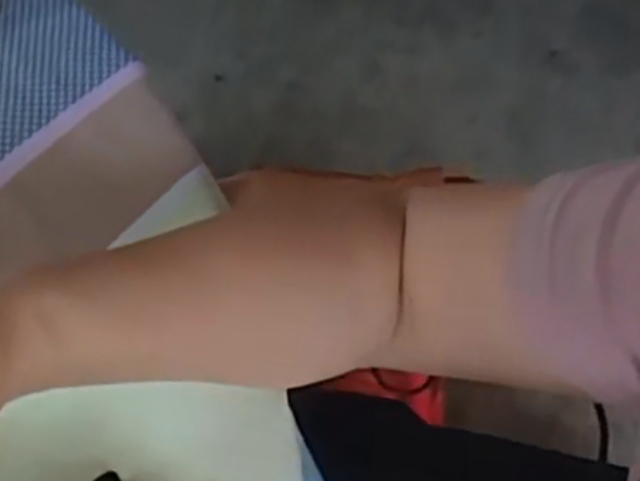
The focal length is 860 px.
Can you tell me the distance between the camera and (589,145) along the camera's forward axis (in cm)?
169.7

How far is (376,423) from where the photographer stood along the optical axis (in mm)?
630

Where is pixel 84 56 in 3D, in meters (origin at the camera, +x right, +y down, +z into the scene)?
(-0.140, -0.109, 0.497)

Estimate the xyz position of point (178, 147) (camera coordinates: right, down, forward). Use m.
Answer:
(-0.077, -0.050, 0.458)

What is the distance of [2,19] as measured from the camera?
0.526m

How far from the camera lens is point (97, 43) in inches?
19.89

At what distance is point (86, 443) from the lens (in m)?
0.349

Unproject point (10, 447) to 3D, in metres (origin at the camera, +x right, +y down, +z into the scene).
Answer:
(-0.128, 0.085, 0.344)

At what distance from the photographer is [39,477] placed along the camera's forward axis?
34.2cm

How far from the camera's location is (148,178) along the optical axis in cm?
45.2

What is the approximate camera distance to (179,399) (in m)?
0.359

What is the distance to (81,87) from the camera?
1.585 ft
